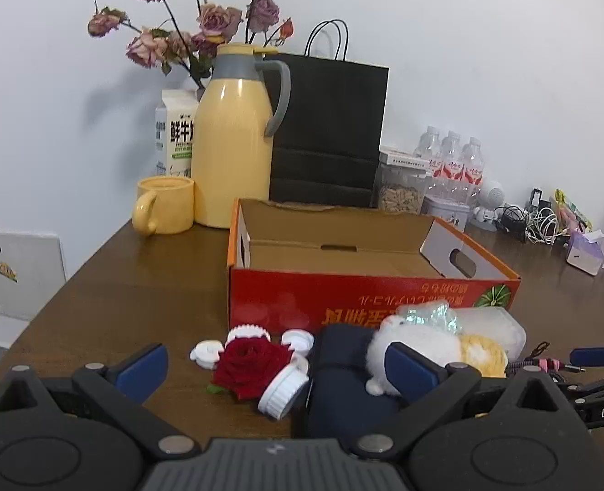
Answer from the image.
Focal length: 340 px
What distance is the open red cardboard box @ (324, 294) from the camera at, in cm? About 29.9 centimeters.
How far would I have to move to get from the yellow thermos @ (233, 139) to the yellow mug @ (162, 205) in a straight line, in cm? About 15.2 centimeters apart.
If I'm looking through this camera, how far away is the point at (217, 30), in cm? Around 48.6 centimeters.
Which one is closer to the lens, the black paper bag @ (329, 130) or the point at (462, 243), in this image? The point at (462, 243), I think.
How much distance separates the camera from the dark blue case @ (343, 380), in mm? Approximately 232 millimeters.
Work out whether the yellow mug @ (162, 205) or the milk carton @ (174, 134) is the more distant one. My answer is the milk carton.
